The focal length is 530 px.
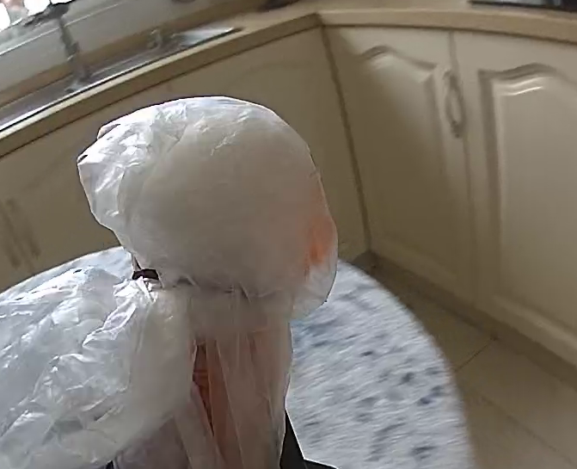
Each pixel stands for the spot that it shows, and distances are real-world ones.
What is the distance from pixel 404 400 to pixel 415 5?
0.972m

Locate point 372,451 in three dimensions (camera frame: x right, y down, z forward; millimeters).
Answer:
(51, 120, 281)

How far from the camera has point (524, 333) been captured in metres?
1.155

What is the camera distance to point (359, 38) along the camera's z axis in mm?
1175

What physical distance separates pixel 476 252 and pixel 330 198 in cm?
43.2

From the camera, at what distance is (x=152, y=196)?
0.278 feet

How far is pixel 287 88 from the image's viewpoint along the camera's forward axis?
4.140 ft

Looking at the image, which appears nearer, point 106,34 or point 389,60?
point 389,60

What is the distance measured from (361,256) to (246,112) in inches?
59.00

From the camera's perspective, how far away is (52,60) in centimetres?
142.3

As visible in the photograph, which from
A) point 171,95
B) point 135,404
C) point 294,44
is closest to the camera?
point 135,404

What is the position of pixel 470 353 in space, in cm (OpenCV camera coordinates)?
(46.1, 28.0, 124.5)

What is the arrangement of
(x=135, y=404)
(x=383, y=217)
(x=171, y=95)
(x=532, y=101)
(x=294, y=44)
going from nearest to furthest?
(x=135, y=404) < (x=532, y=101) < (x=171, y=95) < (x=294, y=44) < (x=383, y=217)

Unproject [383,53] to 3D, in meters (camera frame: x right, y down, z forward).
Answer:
(0.224, -0.403, 1.137)

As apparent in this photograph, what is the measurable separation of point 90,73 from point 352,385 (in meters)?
1.360

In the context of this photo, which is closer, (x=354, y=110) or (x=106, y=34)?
(x=354, y=110)

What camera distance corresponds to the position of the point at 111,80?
1110 mm

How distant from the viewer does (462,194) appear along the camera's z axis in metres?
1.153

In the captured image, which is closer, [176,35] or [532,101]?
[532,101]

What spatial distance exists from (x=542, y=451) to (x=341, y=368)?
87.8cm

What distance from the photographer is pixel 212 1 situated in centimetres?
166.5

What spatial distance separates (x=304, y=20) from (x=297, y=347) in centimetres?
104.8

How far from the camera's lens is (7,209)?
0.986 m
